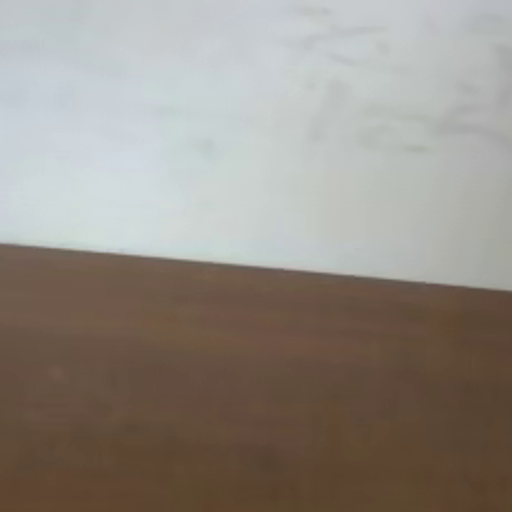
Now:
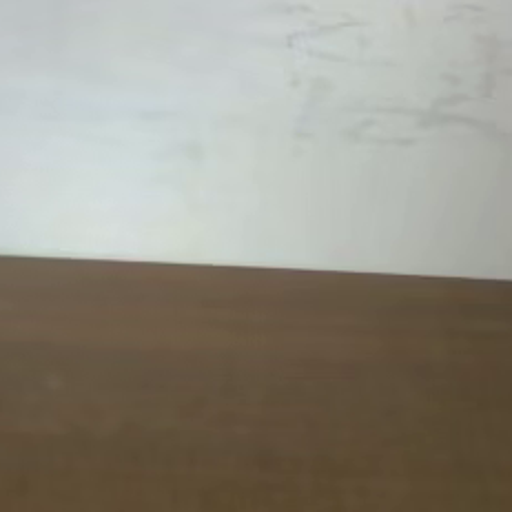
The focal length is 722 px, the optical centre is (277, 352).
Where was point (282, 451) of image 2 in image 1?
[284, 452]
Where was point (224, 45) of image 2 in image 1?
[242, 44]
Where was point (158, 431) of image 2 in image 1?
[160, 427]
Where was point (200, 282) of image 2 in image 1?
[206, 280]
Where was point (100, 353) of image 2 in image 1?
[105, 346]
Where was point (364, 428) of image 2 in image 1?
[366, 433]
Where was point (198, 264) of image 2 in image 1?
[204, 262]
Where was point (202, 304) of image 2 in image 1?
[208, 302]
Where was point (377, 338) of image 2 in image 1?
[382, 343]
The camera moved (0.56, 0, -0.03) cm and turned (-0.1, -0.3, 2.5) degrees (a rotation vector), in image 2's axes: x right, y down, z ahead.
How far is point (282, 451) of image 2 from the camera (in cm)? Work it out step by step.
Same point in image 1: (284, 452)
Lens distortion: small
Corrected for the turn = (284, 452) rotated by (0.1, 0.3, -2.5) degrees = (292, 450)
Disparity in x = 292 − 282 = 10 px
Pixels from centre = 292 − 277 = 15 px
Depth = (focal length × move right − pixels from centre × move ahead) ÷ disparity = (722 × 0.56 − 15 × (-0.03)) ÷ 10 = (404.32 − (-0.45)) ÷ 10 = 404.77 ÷ 10 = 40.5 cm
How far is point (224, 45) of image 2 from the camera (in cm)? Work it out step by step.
Same point in image 1: (242, 44)
Lens distortion: small
Corrected for the turn = (242, 44) rotated by (0.1, 0.3, -2.5) degrees = (232, 44)
Disparity in x = 232 − 224 = 8 px, too small to triangulate
Depth by eye ≈ 54.3 cm
